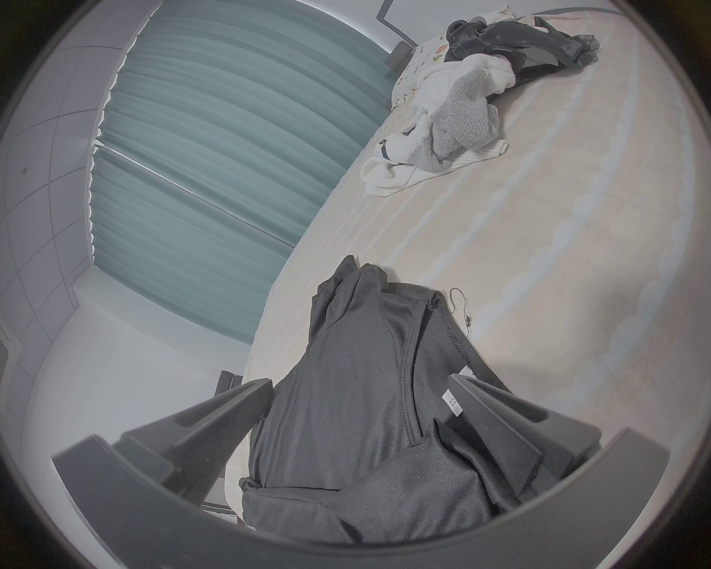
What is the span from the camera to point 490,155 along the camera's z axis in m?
0.175

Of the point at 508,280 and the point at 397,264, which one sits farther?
the point at 397,264

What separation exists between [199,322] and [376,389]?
8.846 feet

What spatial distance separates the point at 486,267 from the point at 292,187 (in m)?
1.543

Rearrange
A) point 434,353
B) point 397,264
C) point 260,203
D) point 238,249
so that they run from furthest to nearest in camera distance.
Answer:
point 238,249 > point 260,203 > point 397,264 > point 434,353

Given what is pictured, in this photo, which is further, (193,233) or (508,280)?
(193,233)

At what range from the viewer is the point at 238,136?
1.039 metres

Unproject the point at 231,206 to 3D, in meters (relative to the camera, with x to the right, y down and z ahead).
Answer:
(-1.020, -0.644, 1.342)

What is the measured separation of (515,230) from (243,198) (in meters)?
1.709

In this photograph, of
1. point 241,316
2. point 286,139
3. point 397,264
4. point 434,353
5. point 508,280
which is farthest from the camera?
point 241,316

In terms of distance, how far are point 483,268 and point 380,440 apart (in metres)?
0.176

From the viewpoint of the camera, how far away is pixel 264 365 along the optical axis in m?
0.629

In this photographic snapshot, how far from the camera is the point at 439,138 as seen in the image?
0.658 ft

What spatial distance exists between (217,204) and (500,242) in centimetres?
182.7

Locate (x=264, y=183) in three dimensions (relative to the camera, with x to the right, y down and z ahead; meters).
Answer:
(-0.699, -0.780, 1.297)

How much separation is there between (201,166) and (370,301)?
1.759 meters

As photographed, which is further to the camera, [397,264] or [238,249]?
[238,249]

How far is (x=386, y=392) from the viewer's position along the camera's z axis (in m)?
0.167

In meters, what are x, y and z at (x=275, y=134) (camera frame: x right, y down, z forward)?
(-0.570, -1.070, 1.094)

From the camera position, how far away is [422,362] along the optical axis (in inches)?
6.09

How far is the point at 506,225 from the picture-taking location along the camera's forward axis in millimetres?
137

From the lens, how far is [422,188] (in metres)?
0.275

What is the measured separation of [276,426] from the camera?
311 millimetres
